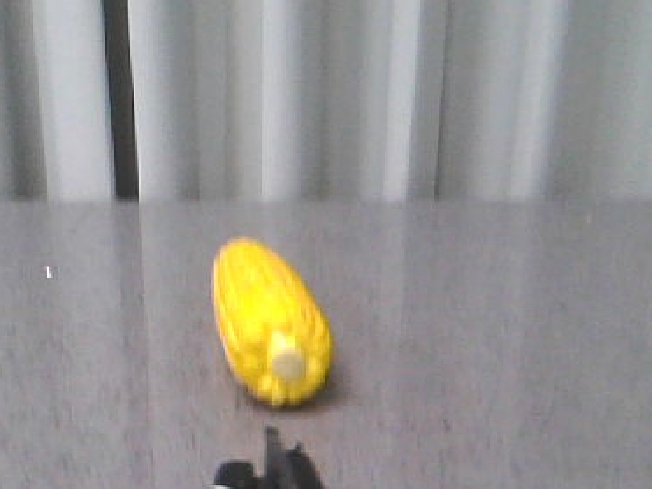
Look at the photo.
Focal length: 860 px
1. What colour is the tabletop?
Grey
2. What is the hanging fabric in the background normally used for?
Curtains are normally used to cover windows or block light and views.
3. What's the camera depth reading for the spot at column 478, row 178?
80.6 cm.
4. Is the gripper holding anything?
No, the gripper does not appear to be holding anything.
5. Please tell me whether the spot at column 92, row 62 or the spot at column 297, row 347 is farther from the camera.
The spot at column 92, row 62.
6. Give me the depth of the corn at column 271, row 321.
39.2 cm.
